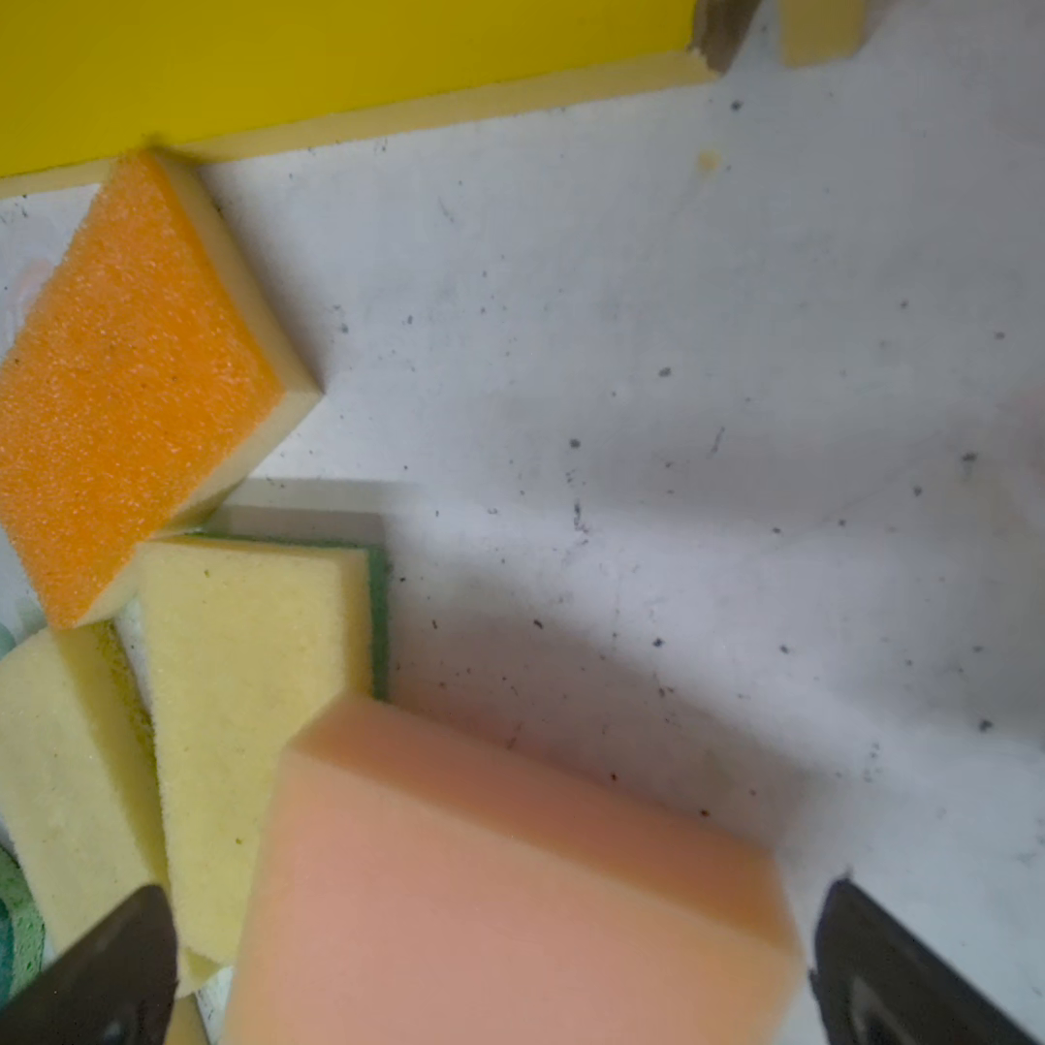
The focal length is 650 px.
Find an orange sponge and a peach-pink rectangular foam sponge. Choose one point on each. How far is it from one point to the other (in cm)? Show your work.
Orange sponge: pixel (153, 386), depth ~ 16.7 cm
Peach-pink rectangular foam sponge: pixel (508, 932), depth ~ 12.2 cm
Gap across the image ~ 13.9 cm
Depth gap = 16.7 - 12.2 = 4.5 cm
Distance = sqrt(gap across the image**2 + depth gap**2) = sqrt(13.9**2 + 4.5**2) = 14.6 cm
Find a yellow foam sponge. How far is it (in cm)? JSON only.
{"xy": [55, 721], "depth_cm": 20.9}
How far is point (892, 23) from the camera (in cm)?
10.7
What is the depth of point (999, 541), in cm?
11.2
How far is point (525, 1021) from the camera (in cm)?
12.3
